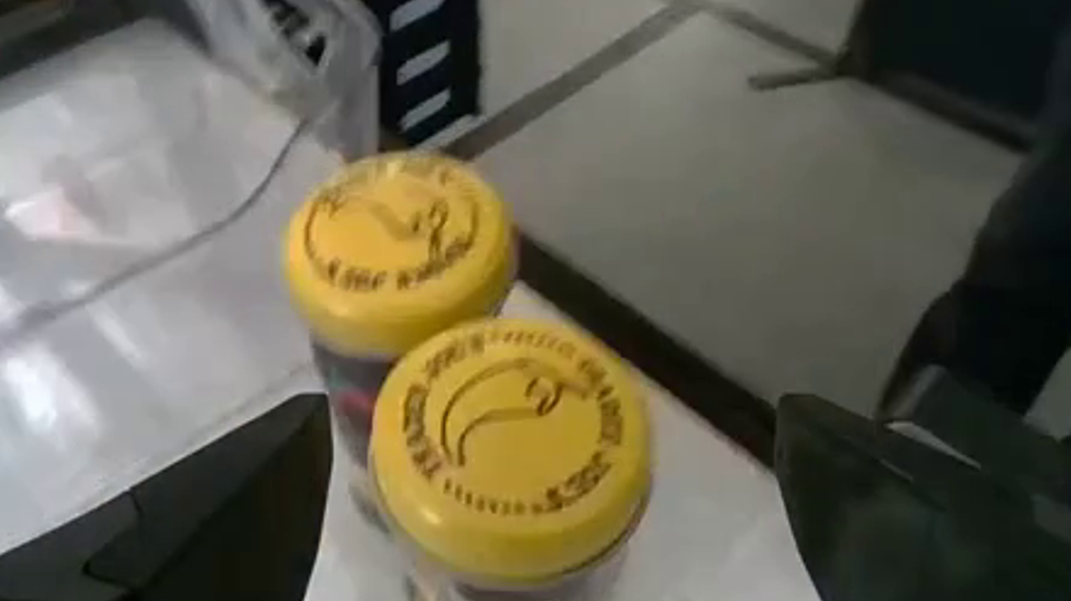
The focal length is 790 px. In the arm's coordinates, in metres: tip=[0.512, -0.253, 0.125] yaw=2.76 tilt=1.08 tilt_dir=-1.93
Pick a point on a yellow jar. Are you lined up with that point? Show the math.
Yellow jar: at (509, 436)
Spot straight below the gripper: (560, 499)
Error right in the image ~ -0.008 m
Error up in the image ~ 0.011 m
Image right, in the arm's axes = (cos(yaw), sin(yaw)) = (cos(2.76), sin(2.76)) = (-0.928, 0.372)
Image up, in the arm's axes = (-sin(yaw), cos(yaw)) = (-0.372, -0.928)
Move = error right * image right + error up * image up = -0.008 * (-0.928, 0.372) + 0.011 * (-0.372, -0.928) = (0.003, -0.013) m
Target = tip + move = (0.512, -0.253) + (0.003, -0.013) = (0.515, -0.266) m
Length of the move = sqrt(0.003**2 + (-0.013)**2) = 0.013 m
Lined up (within 0.02 m)? 0.013 < 0.02, so yes
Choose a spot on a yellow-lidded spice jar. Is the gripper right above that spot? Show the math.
Yellow-lidded spice jar: at (400, 239)
Spot straight below the gripper: (560, 499)
Error right in the image ~ -0.031 m
Error up in the image ~ 0.067 m
Image right, in the arm's axes = (cos(yaw), sin(yaw)) = (cos(2.76), sin(2.76)) = (-0.928, 0.372)
Image up, in the arm's axes = (-sin(yaw), cos(yaw)) = (-0.372, -0.928)
Move = error right * image right + error up * image up = -0.031 * (-0.928, 0.372) + 0.067 * (-0.372, -0.928) = (0.004, -0.074) m
Target = tip + move = (0.512, -0.253) + (0.004, -0.074) = (0.516, -0.327) m
Length of the move = sqrt(0.004**2 + (-0.074)**2) = 0.074 m
Lined up (within 0.02 m)? 0.074 >= 0.02, so no
